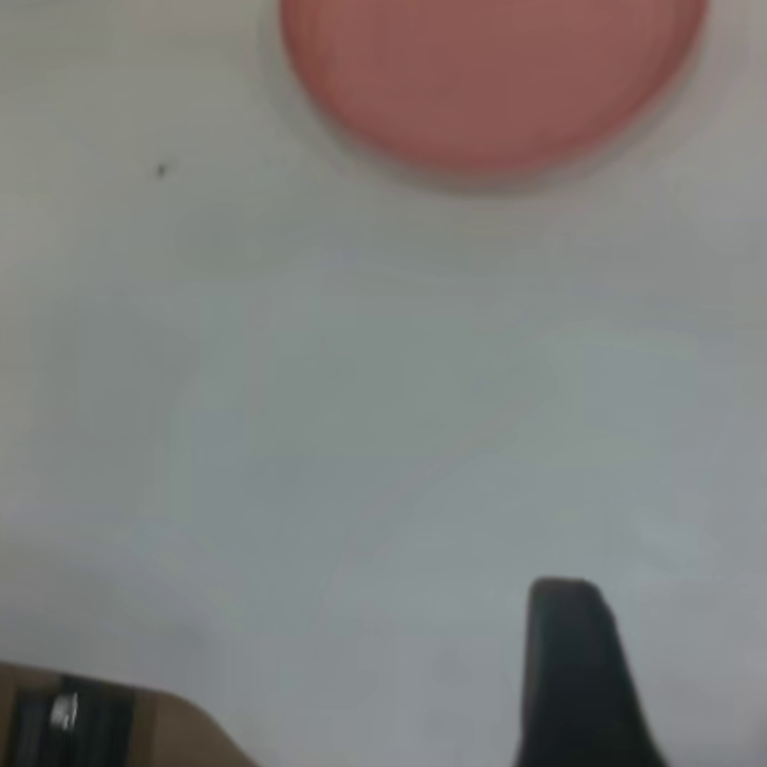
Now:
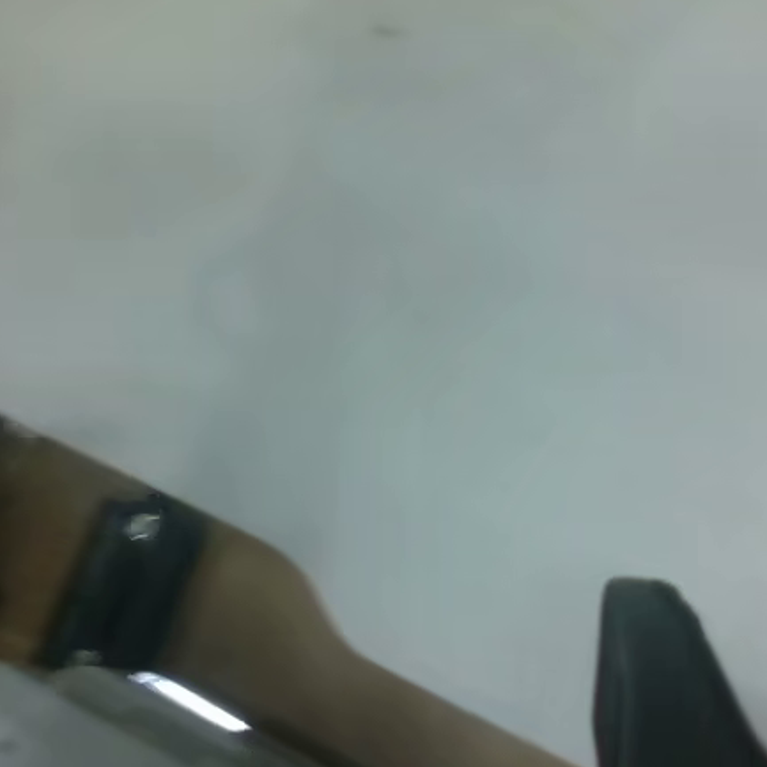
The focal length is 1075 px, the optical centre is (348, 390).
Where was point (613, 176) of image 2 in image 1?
[424, 251]
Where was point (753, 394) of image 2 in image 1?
[600, 424]
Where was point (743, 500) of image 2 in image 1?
[615, 526]
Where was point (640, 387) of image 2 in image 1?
[496, 441]
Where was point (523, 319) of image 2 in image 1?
[373, 403]
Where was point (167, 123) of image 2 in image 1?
out of view
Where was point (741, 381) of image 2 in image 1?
[586, 415]
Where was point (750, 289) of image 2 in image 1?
[572, 328]
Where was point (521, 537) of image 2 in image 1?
[419, 614]
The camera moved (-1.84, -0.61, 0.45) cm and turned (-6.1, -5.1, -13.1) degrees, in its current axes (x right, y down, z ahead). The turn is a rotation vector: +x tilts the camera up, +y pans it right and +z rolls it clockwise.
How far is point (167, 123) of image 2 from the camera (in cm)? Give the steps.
Match in image 1: out of view, so can't triangulate
Estimated depth ≈ 52.8 cm
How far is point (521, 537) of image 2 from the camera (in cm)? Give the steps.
Match in image 1: (419, 614)
Lens distortion: small
Without the rotation = (419, 614) rotated by (6.1, 5.1, 13.1) degrees = (474, 520)
Parallax in x = 474 − 521 = -47 px
Pixels from centre = 474 − 348 = 126 px
Depth = (focal length × move right − pixels from centre × move ahead) / parallax = (1075 × (-1.84) − 126 × 0.45) / (-47) = (-1978 − 56.7) / (-47) = -2034.7 / (-47) = 43.3 cm
